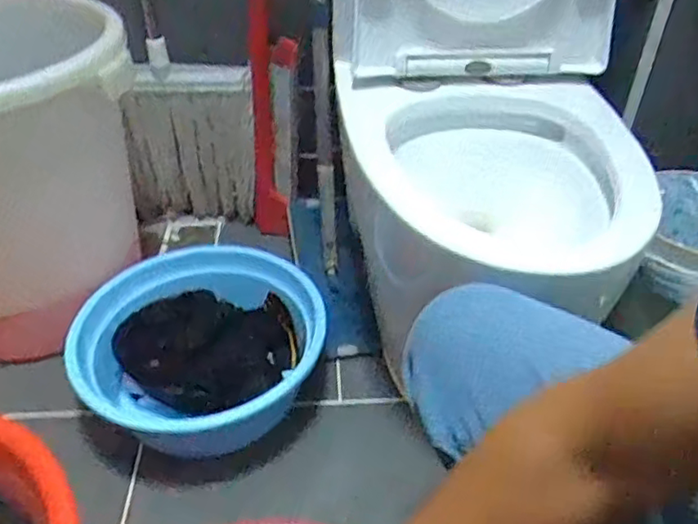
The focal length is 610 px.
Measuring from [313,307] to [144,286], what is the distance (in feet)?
0.932

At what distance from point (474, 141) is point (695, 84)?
16.52 inches

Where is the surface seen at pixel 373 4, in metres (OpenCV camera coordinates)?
(0.035, -0.377, 0.894)

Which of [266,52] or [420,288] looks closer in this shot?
[420,288]

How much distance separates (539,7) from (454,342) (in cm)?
62.7

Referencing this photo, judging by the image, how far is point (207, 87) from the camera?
123.4 cm

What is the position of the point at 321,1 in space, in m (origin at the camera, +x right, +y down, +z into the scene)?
(-0.045, -0.425, 0.995)

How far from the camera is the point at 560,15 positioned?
0.963m

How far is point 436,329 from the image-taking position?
1.827 feet

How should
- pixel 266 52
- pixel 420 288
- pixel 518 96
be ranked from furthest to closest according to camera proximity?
1. pixel 266 52
2. pixel 518 96
3. pixel 420 288

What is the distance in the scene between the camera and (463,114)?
977mm

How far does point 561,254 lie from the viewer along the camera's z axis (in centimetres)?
118.5

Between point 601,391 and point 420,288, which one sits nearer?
point 601,391

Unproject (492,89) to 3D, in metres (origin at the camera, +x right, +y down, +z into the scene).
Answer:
(0.226, -0.272, 0.964)

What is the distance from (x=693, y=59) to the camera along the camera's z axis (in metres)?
1.030

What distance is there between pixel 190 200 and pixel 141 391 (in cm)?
56.1

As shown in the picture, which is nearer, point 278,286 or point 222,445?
point 222,445

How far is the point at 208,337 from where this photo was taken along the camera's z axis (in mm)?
933

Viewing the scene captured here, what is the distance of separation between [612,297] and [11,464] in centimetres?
75.7

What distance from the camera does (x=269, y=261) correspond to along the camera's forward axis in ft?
3.495

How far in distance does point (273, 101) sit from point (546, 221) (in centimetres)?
58.3

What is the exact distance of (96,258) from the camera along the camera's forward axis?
111.7 centimetres

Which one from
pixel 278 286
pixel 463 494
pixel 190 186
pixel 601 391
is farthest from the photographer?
pixel 190 186
